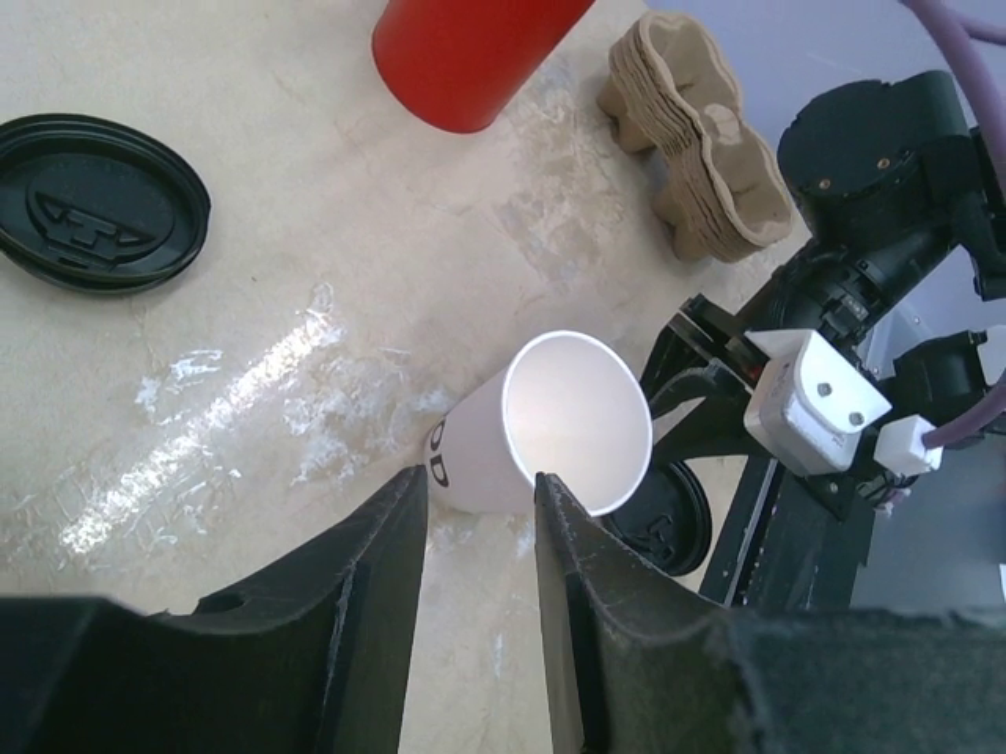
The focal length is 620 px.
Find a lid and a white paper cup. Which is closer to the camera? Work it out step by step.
Lid: at (102, 208), depth ≈ 29.0 cm
White paper cup: at (563, 412), depth ≈ 34.6 cm
Depths: 29.0 < 34.6
Answer: lid
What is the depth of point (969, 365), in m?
0.480
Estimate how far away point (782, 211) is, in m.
0.531
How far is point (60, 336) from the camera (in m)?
0.276
